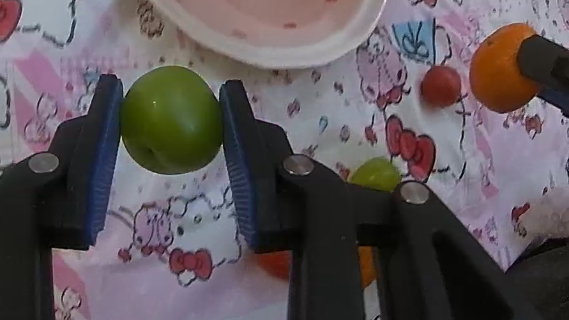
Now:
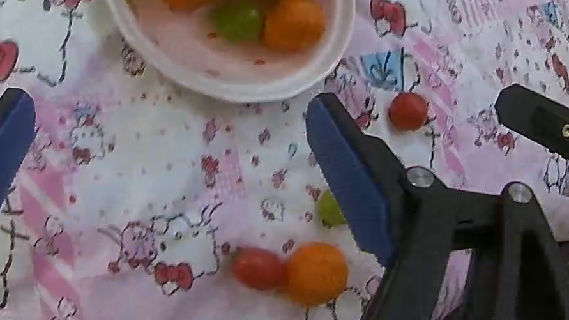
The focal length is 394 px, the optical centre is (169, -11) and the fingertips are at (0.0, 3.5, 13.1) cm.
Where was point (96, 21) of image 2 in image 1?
out of view
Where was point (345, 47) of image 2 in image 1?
[380, 12]
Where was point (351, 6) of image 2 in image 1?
out of view
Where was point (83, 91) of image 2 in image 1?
[95, 52]
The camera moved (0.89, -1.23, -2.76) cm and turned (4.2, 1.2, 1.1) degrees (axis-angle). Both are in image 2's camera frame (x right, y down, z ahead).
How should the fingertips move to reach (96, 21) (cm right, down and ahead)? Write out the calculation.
Same point in image 1: out of view, so can't triangulate
Depth ≈ 26.4 cm
Right of the camera = (x - centre x) · depth / focal length = (96 - 169) · 26.4 / 394 = -4.9 cm
Down from the camera = (y - centre y) · depth / focal length = (21 - (-11)) · 26.4 / 394 = 2.1 cm
Offset = (right, down, depth) - fingertips = (-4.9, 2.1, 26.4) - (0.0, 3.5, 13.1) = (-4.9, -1.4, 13.3) cm
Would closing now pinch that exact spot? no
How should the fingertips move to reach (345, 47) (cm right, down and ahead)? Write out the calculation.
Same point in image 1: (380, 12)
Lens distortion: too large to triangulate
Depth ≈ 26.8 cm
Right of the camera ≈ 13.0 cm
Down from the camera ≈ 4.3 cm
Offset = (right, down, depth) - fingertips = (13.0, 4.3, 26.8) - (0.0, 3.5, 13.1) = (13.0, 0.8, 13.7) cm
Would closing now pinch that exact spot? no
